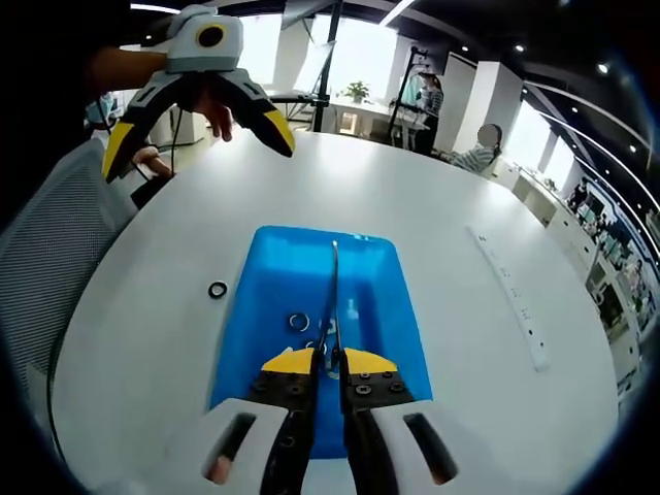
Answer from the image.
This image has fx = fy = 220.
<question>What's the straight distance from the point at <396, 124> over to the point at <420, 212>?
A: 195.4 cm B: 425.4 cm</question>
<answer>A</answer>
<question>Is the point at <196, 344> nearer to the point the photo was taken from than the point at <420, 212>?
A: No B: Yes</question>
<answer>B</answer>
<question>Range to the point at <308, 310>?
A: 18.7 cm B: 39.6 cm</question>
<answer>A</answer>
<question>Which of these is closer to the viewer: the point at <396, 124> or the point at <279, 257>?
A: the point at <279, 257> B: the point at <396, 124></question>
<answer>A</answer>
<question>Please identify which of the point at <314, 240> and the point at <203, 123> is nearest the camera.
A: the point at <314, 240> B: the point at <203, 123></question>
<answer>A</answer>
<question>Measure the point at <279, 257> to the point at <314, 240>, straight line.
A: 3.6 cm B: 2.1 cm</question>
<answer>A</answer>
